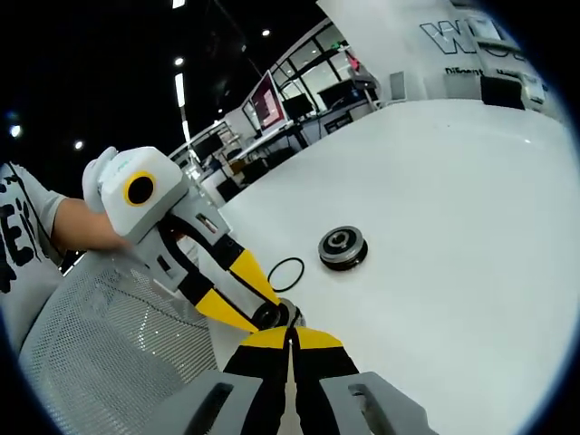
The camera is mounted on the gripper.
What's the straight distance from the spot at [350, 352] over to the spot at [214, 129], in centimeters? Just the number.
389.4
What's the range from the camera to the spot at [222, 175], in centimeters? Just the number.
243.4
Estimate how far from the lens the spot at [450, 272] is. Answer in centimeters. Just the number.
10.1
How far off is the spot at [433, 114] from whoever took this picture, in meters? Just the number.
0.350
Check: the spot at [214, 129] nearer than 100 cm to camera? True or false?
False
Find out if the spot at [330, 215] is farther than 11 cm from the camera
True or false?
True
